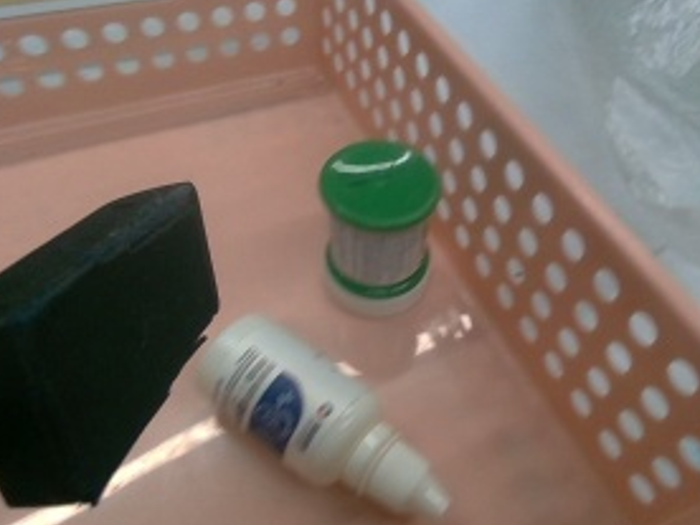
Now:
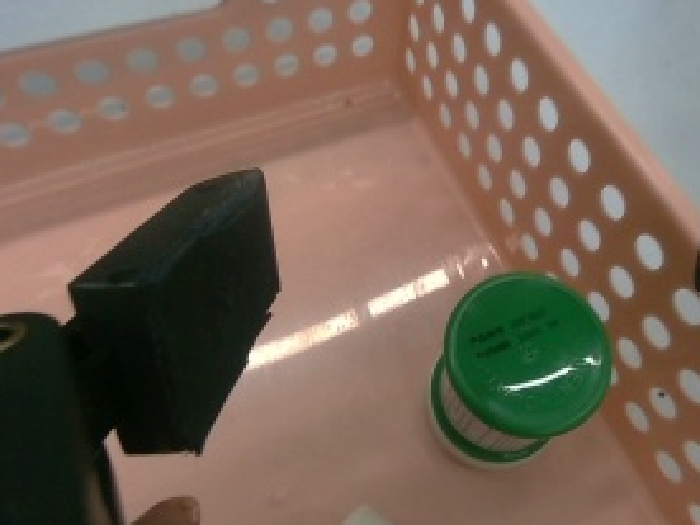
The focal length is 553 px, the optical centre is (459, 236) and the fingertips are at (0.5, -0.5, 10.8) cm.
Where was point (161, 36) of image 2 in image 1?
[131, 14]
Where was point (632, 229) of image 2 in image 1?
[473, 124]
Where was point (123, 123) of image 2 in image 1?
[98, 85]
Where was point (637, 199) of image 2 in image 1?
[480, 108]
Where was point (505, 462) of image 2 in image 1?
[386, 300]
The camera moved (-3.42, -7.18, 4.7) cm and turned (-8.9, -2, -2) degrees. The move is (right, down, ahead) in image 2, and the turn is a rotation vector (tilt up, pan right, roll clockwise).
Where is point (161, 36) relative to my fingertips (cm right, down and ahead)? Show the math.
In image 1: (131, 14)
Lens distortion: small
With the camera's turn undone = (131, 14) rotated by (8.9, 2, 2) degrees = (141, -99)
Disparity in y = -99 - 36 = -135 px
Pixels from centre = -99 - 236 = -335 px
Depth = (focal length * move down - pixels from centre * move ahead) / disparity = (553 * (-7.18) - (-335) * 4.7) / (-135) = (-3970.54 - (-1574.5)) / (-135) = -2396.04 / (-135) = 17.7 cm
Right of the camera = (x - centre x) * depth / focal length = (161 - 459) * 17.7 / 553 = -9.5 cm
Down from the camera = (y - centre y) * depth / focal length = (36 - 236) * 17.7 / 553 = -6.4 cm
Offset = (right, down, depth) - fingertips = (-9.5, -6.4, 17.7) - (0.5, -0.5, 10.8) = (-10.0, -5.9, 6.9) cm
Between the fingers? no
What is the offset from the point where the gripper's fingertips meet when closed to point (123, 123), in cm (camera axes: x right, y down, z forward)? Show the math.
In image 1: (98, 85)
Lens distortion: small
With the camera's turn undone = (98, 85) rotated by (8.9, 2, 2) degrees = (112, -21)
Disparity in y = -21 - 123 = -144 px
Pixels from centre = -21 - 236 = -257 px
Depth = (focal length * move down - pixels from centre * move ahead) / disparity = (553 * (-7.18) - (-257) * 4.7) / (-144) = (-3970.54 - (-1207.9)) / (-144) = -2762.64 / (-144) = 19.2 cm
Right of the camera ~ -11.8 cm
Down from the camera ~ -4.0 cm
Offset = (right, down, depth) - fingertips = (-11.8, -4.0, 19.2) - (0.5, -0.5, 10.8) = (-12.3, -3.5, 8.4) cm
Between the fingers? no
